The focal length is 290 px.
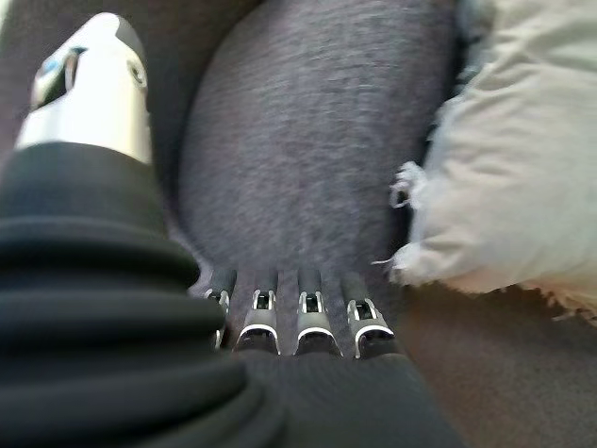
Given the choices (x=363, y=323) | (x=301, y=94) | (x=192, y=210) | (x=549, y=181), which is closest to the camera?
(x=363, y=323)

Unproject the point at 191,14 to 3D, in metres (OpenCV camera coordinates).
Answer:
(-0.218, -0.429, 0.572)

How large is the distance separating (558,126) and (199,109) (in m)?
0.62

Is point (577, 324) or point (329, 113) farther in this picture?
point (577, 324)

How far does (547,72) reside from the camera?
271 mm

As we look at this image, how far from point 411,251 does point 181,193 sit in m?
0.52

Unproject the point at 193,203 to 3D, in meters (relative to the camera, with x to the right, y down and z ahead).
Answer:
(-0.215, -0.043, 0.584)

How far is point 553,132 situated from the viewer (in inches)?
10.60

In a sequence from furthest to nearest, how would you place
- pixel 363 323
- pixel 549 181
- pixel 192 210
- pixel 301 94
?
pixel 192 210 > pixel 301 94 > pixel 549 181 > pixel 363 323

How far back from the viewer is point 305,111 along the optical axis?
1.212 feet

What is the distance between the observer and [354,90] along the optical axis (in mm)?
331

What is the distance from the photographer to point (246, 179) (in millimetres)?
441

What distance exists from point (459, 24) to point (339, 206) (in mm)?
262

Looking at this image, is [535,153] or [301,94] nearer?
[535,153]

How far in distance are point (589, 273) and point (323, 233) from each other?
0.27 meters

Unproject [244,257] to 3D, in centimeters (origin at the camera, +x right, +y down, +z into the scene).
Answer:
(-7.8, 4.8, 41.9)

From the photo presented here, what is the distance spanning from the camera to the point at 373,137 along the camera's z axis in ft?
1.04

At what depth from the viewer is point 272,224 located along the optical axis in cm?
38.2

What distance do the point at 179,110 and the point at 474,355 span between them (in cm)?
81.7

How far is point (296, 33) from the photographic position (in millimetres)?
407

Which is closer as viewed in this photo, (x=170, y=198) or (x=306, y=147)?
(x=306, y=147)

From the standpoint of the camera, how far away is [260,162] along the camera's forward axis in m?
0.42

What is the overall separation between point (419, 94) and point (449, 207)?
0.14m
